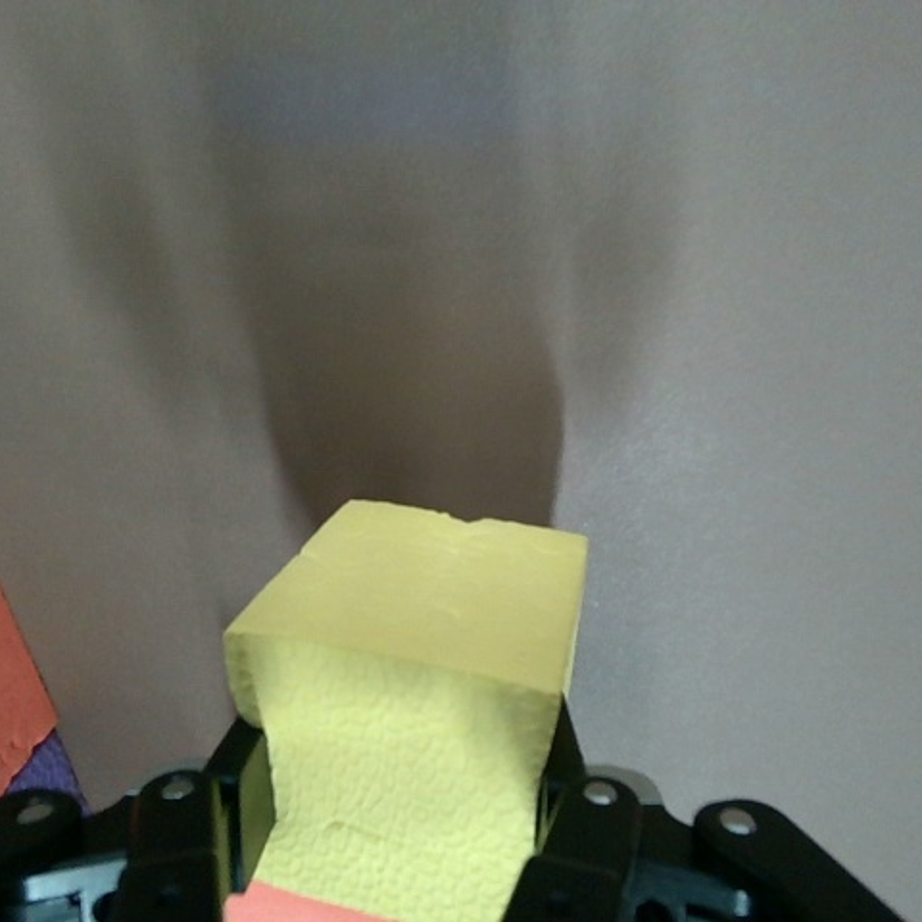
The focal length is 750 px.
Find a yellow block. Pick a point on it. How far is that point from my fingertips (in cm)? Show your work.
Where the fingertips would meet: at (408, 750), depth: about 16.4 cm
Yellow block: at (400, 663), depth: about 12.1 cm
Forward = object depth - fingertip depth = 12.1 - 16.4 = -4.3 cm
Right of the fingertips: about 0.1 cm
Down from the fingertips: about -3.1 cm
Distance = sqrt(forward^2 + right^2 + down^2) = sqrt((-4.3)^2 + 0.1^2 + (-3.1)^2) = 5.3 cm
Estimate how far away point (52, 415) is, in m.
0.20
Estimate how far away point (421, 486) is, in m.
0.21
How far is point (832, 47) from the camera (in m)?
0.15
